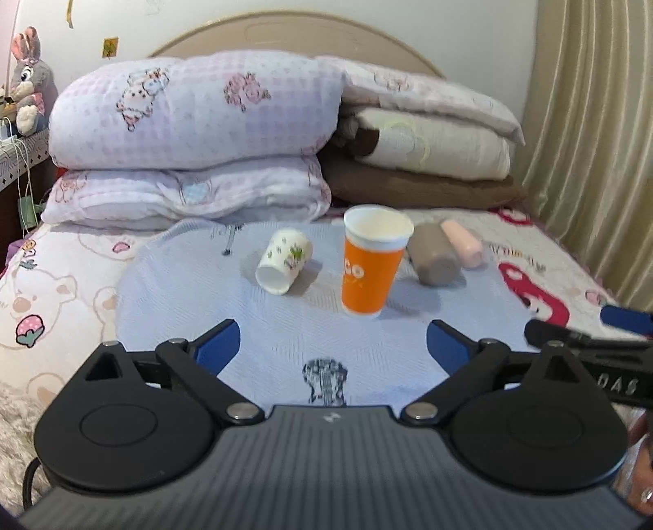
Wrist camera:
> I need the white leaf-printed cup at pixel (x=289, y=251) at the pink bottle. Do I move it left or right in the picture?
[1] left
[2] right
2
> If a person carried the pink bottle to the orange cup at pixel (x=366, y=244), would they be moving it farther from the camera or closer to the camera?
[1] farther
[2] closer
2
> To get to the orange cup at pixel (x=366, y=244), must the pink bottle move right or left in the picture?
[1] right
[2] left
2
